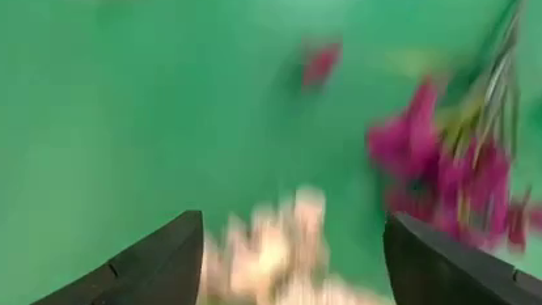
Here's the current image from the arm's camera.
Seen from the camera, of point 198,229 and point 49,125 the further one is point 49,125.
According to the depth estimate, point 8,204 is 191mm from the camera.
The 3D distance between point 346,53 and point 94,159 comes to 186mm.
